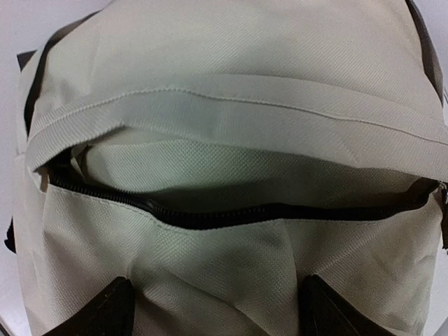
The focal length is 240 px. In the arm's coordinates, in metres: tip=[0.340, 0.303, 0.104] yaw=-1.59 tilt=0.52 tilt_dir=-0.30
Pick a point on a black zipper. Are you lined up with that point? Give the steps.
Black zipper: at (210, 214)
Where the gripper would land: (224, 289)
Offset right in the picture ≈ -0.006 m
Offset up in the picture ≈ 0.035 m
Picture right, in the arm's axes = (cos(yaw), sin(yaw)) = (cos(-1.59), sin(-1.59)) = (-0.019, -1.000)
Picture up, in the arm's axes = (-sin(yaw), cos(yaw)) = (1.000, -0.019)
Move = offset right · picture right + offset up · picture up = -0.006 · (-0.019, -1.000) + 0.035 · (1.000, -0.019) = (0.035, 0.005) m
Target = tip + move = (0.340, 0.303) + (0.035, 0.005) = (0.375, 0.308) m
Distance to move = √(0.035² + 0.005²) = 0.035 m
Lined up (within 0.02 m)? 0.035 ≥ 0.02, so no
